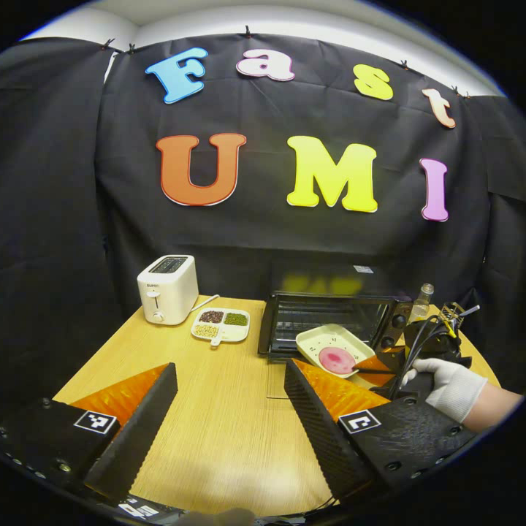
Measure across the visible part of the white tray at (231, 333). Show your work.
Physical size ≈ 14.5 cm
Edge pixels: (192, 325), (248, 330)
Size in the image = sqrt((248 - 192)^2 + (330 - 325)^2) = 56 px
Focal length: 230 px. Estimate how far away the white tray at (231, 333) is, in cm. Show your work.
Depth = focal length * physical size / size in the image = 230 * 14.5 / 56 = 59.6 cm
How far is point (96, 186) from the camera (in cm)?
68.7
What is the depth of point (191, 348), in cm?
51.3
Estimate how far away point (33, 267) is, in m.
0.510
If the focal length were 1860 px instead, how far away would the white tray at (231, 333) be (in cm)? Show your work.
Depth = focal length * physical size / size in the image = 1860 * 14.5 / 56 = 481.6 cm
